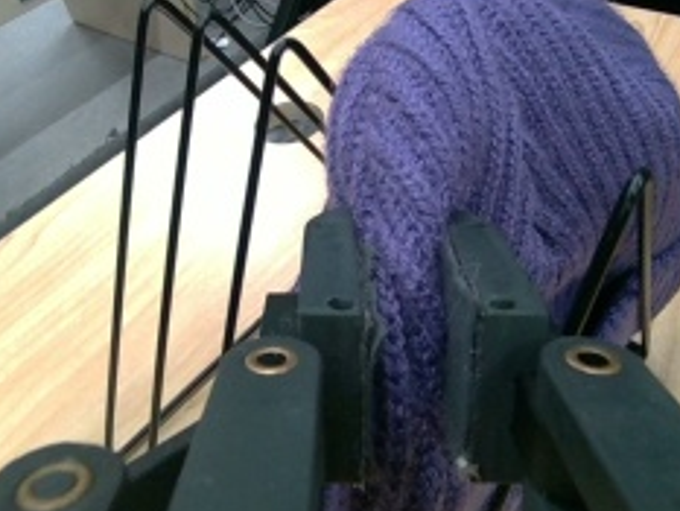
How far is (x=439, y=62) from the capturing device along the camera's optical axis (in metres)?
0.111

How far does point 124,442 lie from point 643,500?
278mm

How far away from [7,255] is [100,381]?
12.6 cm

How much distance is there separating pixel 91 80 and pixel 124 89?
0.379 feet

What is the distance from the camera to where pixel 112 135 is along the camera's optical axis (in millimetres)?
1445

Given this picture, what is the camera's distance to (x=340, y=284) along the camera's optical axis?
0.083 metres

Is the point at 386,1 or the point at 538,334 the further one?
the point at 386,1

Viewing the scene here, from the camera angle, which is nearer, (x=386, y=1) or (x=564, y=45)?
(x=564, y=45)

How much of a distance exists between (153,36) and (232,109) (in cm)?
134.0

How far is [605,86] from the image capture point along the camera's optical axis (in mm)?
119

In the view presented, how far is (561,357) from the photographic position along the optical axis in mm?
72

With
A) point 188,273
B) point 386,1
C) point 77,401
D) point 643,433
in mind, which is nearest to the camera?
point 643,433

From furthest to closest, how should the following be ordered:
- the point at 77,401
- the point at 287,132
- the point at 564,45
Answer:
the point at 287,132 → the point at 77,401 → the point at 564,45

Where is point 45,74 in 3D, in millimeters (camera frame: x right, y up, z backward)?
(-796, 489, -1670)

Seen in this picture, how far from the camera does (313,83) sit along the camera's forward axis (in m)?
0.468

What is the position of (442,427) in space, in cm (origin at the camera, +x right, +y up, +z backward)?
(1.5, -2.5, -9.3)

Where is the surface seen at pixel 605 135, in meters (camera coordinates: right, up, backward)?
(0.050, 0.023, -0.119)

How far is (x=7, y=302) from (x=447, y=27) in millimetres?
329

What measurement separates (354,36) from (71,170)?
105.2cm

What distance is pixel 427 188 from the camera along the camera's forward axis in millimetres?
99

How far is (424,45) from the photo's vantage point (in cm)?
11.5

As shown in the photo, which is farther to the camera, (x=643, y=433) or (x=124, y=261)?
(x=124, y=261)

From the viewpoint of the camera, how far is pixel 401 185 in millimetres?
99
